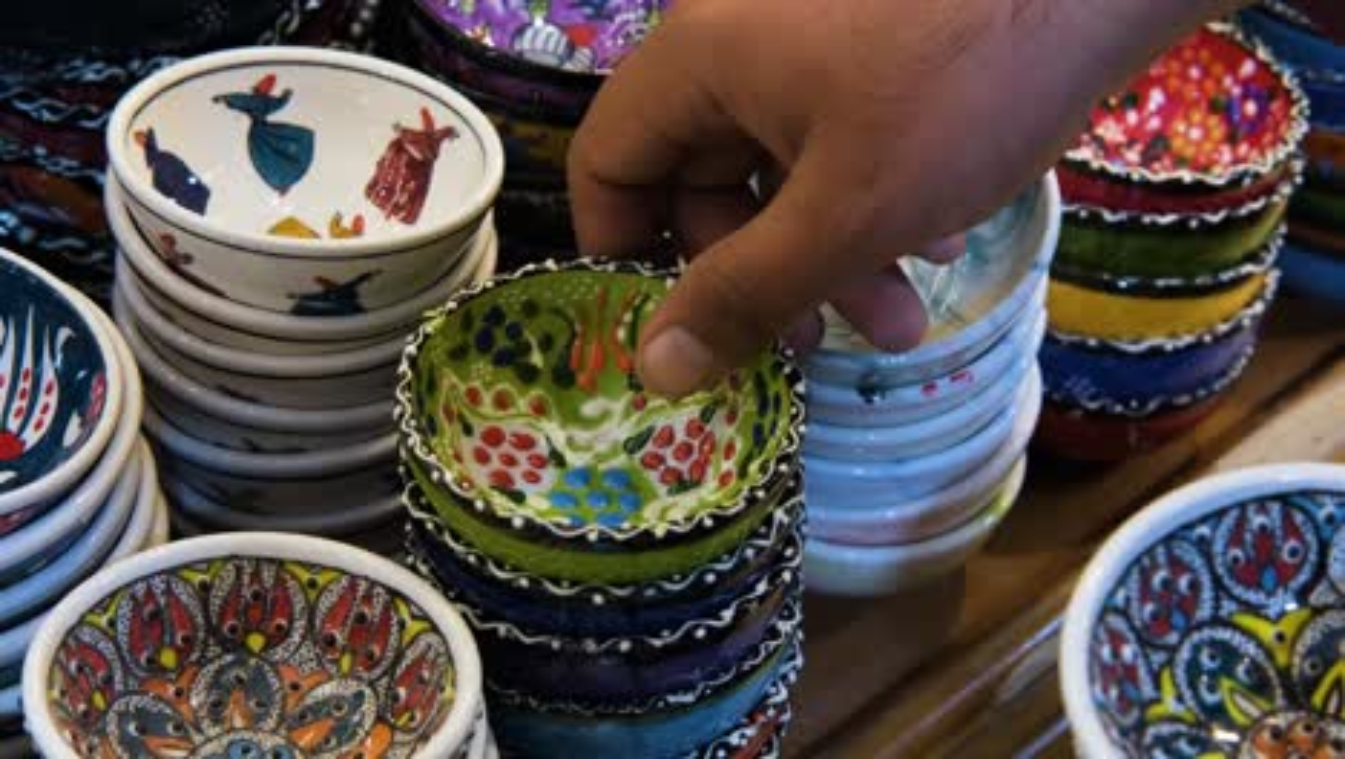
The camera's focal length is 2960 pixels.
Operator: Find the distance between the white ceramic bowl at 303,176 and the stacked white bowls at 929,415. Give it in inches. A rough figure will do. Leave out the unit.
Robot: 6
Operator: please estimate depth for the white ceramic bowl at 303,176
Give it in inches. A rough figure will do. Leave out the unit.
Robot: 27
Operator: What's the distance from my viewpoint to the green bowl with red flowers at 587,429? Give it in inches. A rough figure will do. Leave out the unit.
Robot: 26
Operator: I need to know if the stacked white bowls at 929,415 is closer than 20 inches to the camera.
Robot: no
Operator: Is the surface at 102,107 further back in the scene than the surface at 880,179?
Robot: yes
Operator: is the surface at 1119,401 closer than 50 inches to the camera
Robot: yes
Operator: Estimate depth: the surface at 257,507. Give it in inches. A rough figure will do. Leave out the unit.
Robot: 26
